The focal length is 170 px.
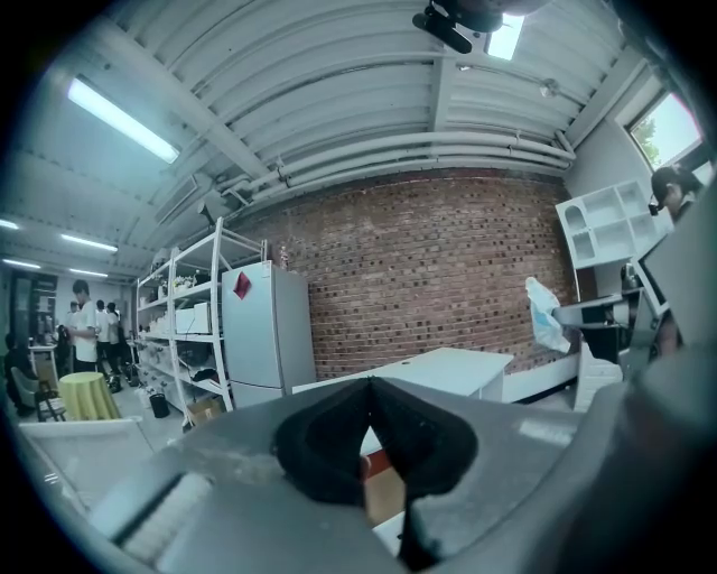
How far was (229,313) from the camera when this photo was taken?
1038 mm

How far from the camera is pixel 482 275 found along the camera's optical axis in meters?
1.29

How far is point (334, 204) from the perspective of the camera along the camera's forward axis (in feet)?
5.34

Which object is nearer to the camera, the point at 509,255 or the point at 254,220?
the point at 509,255

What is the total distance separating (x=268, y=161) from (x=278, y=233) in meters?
0.87

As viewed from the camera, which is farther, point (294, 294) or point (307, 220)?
point (307, 220)

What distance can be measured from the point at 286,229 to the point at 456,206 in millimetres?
1763

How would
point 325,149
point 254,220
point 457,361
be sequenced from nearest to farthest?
1. point 457,361
2. point 325,149
3. point 254,220

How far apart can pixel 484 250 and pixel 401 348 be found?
1145 millimetres

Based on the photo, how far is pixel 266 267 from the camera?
102.0cm

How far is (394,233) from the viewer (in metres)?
1.48

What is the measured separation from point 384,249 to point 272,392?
4.630ft

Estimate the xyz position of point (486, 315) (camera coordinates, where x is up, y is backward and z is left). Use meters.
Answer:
(-0.238, -1.256, -1.090)

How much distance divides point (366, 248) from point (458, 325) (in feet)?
3.46

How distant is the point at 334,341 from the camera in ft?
4.90

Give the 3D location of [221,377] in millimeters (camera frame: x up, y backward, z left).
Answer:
(-671, -967, 1049)

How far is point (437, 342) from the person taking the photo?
132.3 cm

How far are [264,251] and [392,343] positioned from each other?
159.3 centimetres

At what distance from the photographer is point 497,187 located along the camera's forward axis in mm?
1307

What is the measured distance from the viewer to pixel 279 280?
1096mm

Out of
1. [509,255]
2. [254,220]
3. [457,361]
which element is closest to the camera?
[457,361]

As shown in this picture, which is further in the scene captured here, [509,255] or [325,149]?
[325,149]

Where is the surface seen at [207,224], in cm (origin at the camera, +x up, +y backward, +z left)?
(92.5, -187.4, 222.7)
